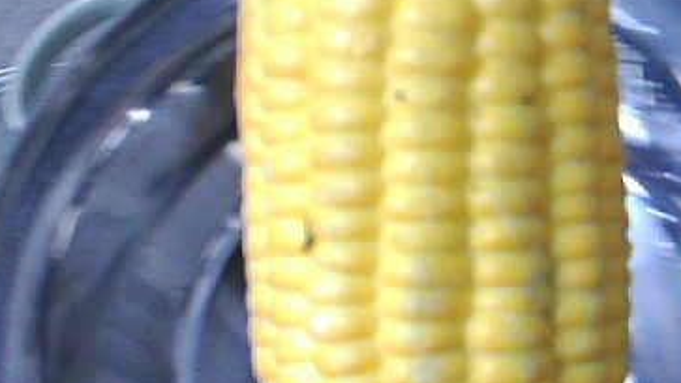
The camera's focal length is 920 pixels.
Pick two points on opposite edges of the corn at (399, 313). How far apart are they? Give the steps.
Actual size ≈ 4.2 cm
Edge pixels: (249, 321), (628, 301)
Size in pixels = √((628 − 249)² + (321 − 301)²) = 380 px
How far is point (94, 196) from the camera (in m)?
0.292
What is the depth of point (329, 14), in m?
0.093
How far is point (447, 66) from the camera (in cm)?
8.9
